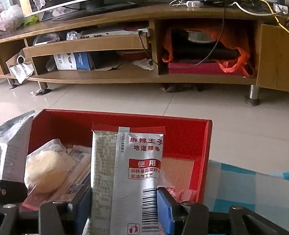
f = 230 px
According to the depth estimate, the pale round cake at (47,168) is 262 mm from the camera.
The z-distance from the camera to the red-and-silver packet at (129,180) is 142 mm.
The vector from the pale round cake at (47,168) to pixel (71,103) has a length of 880 mm.
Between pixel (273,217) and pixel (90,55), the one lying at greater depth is pixel (90,55).
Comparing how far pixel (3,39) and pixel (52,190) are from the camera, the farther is pixel (3,39).
